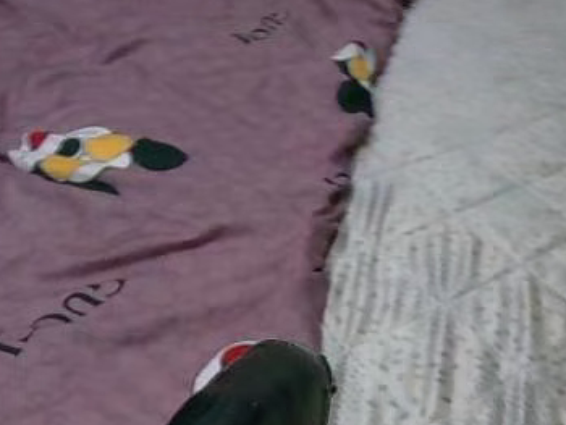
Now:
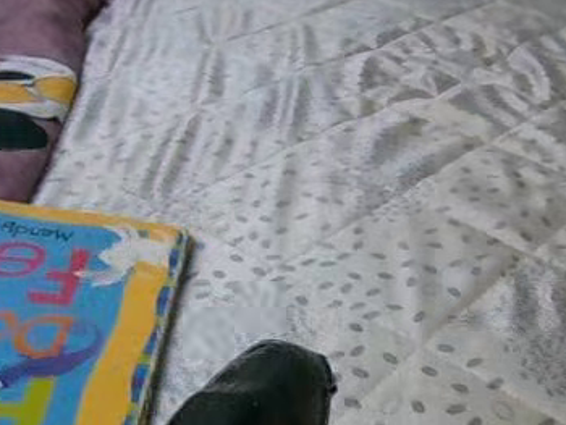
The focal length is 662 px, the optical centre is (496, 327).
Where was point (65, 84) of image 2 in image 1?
hidden
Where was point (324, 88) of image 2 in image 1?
[549, 407]
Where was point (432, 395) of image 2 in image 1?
out of view
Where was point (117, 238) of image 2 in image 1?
out of view
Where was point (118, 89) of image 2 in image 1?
[353, 377]
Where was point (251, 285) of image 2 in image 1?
out of view
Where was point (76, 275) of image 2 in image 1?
out of view
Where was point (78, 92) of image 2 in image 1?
hidden
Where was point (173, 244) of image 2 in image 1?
out of view
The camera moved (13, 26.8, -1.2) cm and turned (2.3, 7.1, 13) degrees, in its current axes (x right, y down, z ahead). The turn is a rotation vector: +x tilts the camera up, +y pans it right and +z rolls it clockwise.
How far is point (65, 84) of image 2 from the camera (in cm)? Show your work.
In image 1: hidden, so can't triangulate
Estimated depth ~ 47.0 cm
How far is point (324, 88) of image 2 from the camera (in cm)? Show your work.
In image 1: (549, 407)
Lens distortion: small
With the camera's turn undone = (549, 407) rotated by (-2.3, -7.1, -13) degrees = (487, 429)
Shift in y = 429 - 88 = 341 px
Pixels from centre = 429 - 327 = 102 px
Depth = (focal length * move down - pixels from centre * move ahead) / shift = (662 * 26.8 - 102 * (-1.2)) / 341 = (17741.6 - (-122.4)) / 341 = 17864 / 341 = 52.4 cm
